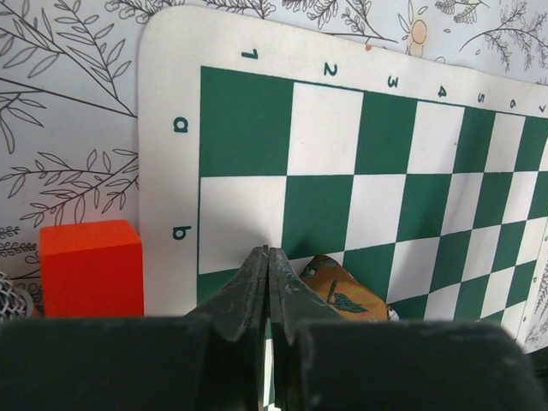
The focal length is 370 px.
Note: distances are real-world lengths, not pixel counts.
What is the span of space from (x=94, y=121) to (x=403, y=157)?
0.14 meters

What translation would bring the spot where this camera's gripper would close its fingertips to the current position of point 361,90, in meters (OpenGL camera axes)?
(0.041, 0.070, -0.012)

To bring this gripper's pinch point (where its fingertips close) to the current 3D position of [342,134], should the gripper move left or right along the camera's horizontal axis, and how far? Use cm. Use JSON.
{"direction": "right", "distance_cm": 3.2}

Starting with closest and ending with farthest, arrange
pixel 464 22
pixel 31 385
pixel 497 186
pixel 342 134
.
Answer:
pixel 31 385 < pixel 342 134 < pixel 464 22 < pixel 497 186

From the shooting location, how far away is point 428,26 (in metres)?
0.17

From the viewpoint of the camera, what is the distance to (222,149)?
13.3 cm

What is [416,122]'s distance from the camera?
18.4cm

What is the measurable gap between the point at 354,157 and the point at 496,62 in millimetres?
118

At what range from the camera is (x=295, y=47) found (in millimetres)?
139

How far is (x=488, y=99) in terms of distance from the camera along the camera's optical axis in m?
0.21

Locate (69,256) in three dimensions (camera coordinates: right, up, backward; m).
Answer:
(-0.051, -0.013, -0.091)

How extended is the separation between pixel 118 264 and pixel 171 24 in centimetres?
7.4

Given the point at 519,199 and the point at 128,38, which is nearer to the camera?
the point at 128,38

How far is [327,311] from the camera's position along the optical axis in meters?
0.08

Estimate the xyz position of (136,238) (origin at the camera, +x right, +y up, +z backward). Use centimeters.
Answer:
(-3.8, -0.9, -10.2)

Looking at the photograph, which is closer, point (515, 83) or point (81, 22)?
point (81, 22)

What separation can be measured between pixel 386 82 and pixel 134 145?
114 millimetres

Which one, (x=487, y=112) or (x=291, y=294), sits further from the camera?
(x=487, y=112)

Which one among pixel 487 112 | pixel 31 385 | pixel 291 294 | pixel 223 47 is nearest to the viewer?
pixel 31 385

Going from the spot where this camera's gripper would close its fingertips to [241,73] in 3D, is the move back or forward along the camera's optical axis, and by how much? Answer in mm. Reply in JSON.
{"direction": "back", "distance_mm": 19}

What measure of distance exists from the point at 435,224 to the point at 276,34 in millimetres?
142

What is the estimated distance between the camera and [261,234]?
15.0cm

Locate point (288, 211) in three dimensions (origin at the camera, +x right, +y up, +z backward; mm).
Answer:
(6, -3, -155)

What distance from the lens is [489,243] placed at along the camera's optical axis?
0.25 metres

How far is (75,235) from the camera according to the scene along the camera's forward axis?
0.10 meters

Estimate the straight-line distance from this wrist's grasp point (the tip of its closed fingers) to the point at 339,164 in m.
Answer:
0.05

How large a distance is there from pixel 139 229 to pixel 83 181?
23 millimetres
